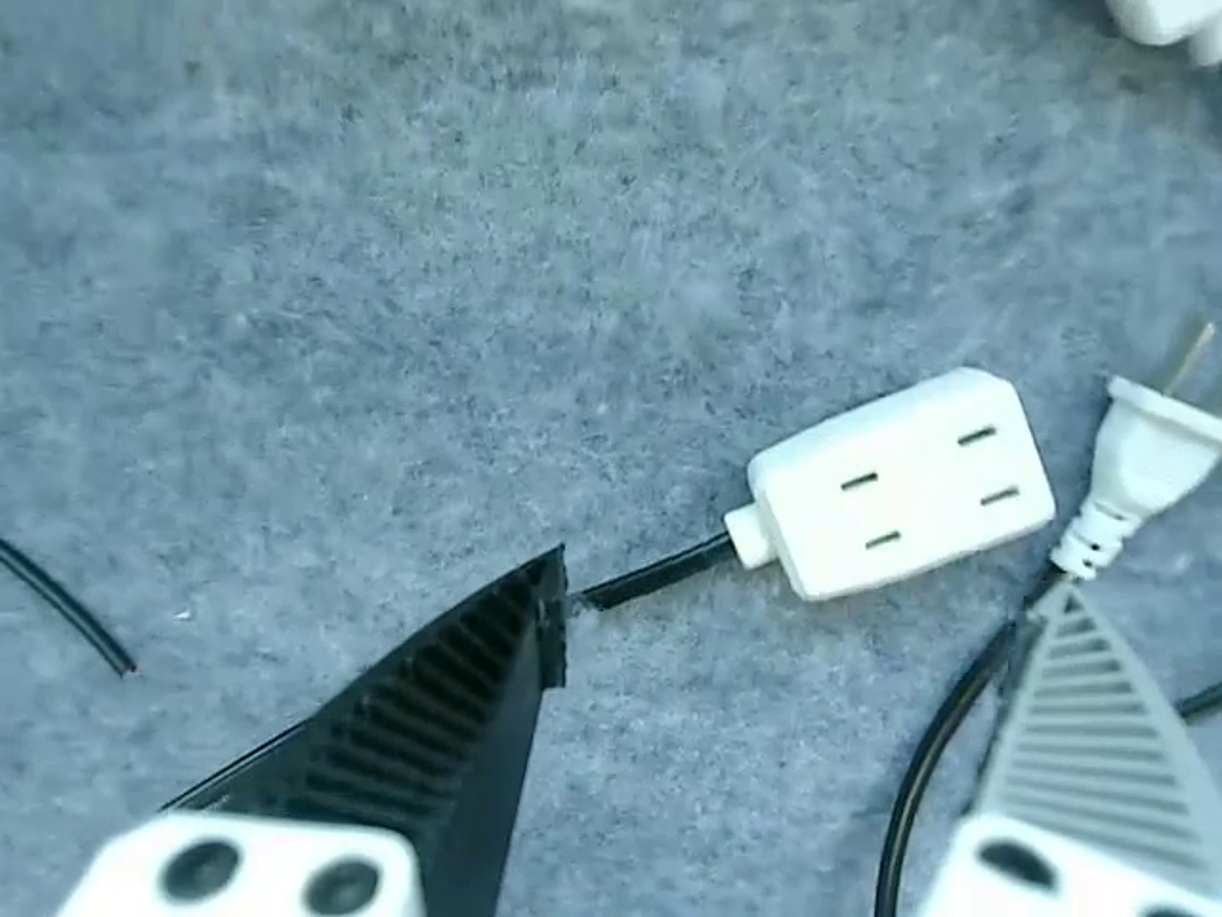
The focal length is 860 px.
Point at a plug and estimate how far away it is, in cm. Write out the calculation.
Pixel: (927, 476)
Edge pixels: (734, 544), (1031, 437)
Size in pixels = sqrt((1031 - 734)^2 + (544 - 437)^2) = 316 px
Actual size ≈ 5.6 cm
Depth = focal length * actual size / size in pixels = 860 * 5.6 / 316 = 15.2 cm
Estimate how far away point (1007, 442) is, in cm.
15.3
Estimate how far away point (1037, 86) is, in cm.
16.1
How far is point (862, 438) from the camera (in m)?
0.155
